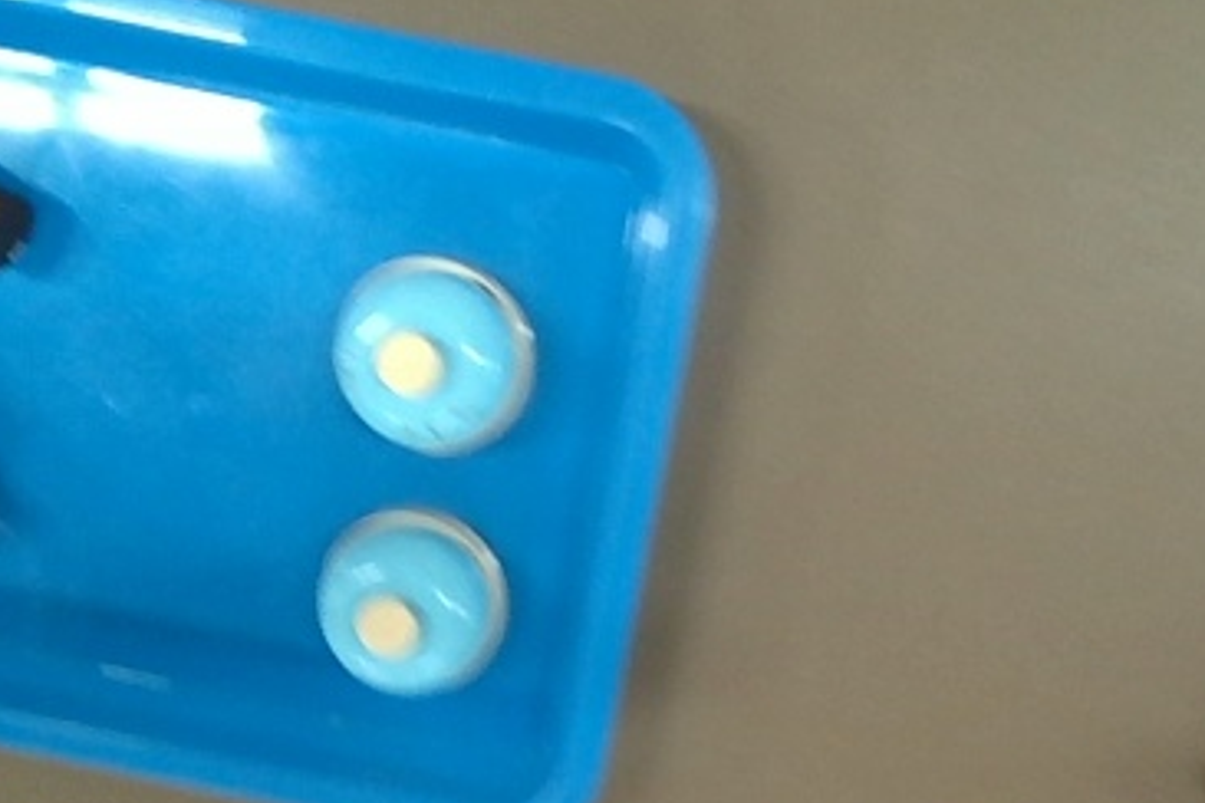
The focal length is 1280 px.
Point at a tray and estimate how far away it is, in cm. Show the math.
Location: (663, 396)
Edge pixels: (74, 760), (225, 5)
Size in the image = √((225 - 74)² + (760 - 5)²) = 770 px
Physical size ≈ 26.6 cm
Depth = focal length · physical size / size in the image = 1280 · 26.6 / 770 = 44.2 cm
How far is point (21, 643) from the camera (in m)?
0.483
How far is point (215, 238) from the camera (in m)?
0.440
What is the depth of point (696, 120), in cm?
42.1
